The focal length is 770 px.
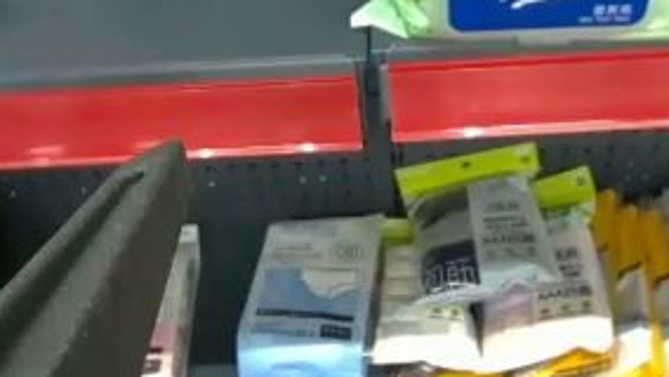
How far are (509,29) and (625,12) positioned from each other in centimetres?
5.5

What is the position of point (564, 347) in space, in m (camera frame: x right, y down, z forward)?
(0.200, 0.139, 0.663)

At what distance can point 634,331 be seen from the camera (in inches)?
25.91

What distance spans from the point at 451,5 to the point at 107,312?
0.297 m

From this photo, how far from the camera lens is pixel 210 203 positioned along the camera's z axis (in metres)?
0.892

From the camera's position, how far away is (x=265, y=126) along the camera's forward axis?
0.414 m

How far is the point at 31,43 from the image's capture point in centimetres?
44.6

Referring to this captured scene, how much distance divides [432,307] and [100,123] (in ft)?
1.299

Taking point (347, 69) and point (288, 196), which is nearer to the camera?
point (347, 69)

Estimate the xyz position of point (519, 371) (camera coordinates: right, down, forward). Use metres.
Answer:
(0.168, 0.166, 0.695)

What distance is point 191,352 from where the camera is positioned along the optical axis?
78.4 centimetres

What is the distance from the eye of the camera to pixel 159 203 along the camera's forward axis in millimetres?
117

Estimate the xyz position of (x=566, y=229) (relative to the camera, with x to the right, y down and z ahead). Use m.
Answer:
(0.227, 0.041, 0.745)

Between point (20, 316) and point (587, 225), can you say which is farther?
point (587, 225)

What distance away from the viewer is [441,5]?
0.368m

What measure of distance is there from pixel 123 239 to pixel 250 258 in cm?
75.3

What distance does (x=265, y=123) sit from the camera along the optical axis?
0.413 metres

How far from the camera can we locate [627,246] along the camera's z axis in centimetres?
74.4

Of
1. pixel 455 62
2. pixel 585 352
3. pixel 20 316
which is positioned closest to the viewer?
pixel 20 316

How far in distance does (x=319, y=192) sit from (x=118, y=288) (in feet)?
2.524

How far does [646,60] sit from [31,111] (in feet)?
1.030

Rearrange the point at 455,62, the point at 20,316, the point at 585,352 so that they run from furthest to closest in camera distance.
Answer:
the point at 585,352, the point at 455,62, the point at 20,316

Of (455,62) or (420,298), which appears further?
(420,298)
